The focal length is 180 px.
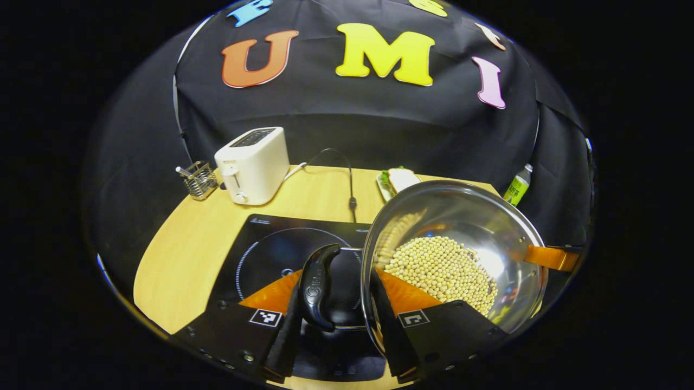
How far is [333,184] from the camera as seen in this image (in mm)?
481

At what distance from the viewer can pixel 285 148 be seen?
47.5cm

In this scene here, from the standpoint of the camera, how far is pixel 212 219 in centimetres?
33.2

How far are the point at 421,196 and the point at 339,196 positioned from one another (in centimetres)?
27.4

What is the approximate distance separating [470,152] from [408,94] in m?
0.385

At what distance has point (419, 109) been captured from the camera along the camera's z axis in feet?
1.621

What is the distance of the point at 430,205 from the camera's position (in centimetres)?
20.3

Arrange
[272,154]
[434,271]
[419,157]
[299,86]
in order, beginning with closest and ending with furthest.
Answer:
[434,271]
[272,154]
[299,86]
[419,157]

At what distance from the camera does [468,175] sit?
654mm

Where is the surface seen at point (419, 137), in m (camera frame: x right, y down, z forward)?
(0.273, -0.256, 0.561)

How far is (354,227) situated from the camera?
0.304m

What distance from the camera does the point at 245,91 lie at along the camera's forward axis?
16.63 inches

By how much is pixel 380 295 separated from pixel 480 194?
0.210m

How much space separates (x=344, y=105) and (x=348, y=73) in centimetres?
13.3

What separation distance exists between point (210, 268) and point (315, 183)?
366 millimetres

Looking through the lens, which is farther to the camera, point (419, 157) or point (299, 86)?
point (419, 157)

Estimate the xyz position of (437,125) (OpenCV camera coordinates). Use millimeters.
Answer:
(342, -307, 527)

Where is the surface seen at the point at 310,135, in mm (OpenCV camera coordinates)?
(-121, -251, 559)

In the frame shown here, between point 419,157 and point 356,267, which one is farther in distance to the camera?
point 419,157

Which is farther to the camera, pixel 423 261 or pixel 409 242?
pixel 409 242

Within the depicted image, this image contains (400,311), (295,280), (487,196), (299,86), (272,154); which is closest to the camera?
(400,311)

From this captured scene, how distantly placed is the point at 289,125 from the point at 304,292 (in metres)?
0.588

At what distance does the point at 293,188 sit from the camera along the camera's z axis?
1.509ft
